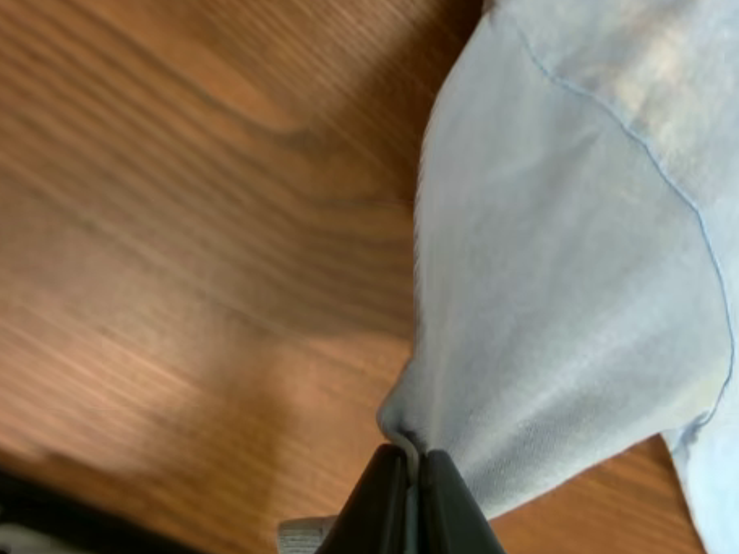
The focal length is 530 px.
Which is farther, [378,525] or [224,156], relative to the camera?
[224,156]

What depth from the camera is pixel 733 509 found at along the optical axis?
1.001 feet

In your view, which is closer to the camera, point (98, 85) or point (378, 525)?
point (378, 525)

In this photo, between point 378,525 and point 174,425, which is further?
point 174,425

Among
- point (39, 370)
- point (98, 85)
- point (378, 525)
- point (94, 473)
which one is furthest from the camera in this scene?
point (94, 473)

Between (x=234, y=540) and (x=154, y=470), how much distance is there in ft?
0.190

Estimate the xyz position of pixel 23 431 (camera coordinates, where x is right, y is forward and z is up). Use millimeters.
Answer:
(-153, 245, -69)

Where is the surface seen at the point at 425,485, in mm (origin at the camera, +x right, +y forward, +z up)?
(8, 77, -31)

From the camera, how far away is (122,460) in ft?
0.836

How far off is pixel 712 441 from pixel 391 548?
0.978 feet

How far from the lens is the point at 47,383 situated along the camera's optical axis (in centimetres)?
23.8

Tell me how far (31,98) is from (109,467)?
0.537 feet

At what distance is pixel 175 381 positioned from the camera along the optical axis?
243 mm

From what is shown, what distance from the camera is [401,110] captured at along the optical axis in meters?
0.209

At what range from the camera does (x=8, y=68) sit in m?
0.194

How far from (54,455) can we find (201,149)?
0.521 feet

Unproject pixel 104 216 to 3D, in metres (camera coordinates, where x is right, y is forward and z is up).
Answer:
(-0.103, 0.215, 0.024)

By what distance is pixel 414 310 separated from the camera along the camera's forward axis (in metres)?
0.240

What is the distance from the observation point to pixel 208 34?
0.640ft

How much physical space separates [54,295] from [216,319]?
0.064m

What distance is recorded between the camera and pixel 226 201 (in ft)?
0.711

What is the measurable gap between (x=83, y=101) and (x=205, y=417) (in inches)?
5.55

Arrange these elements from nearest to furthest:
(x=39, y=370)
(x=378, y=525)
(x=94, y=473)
(x=378, y=525) → (x=39, y=370) → (x=94, y=473)
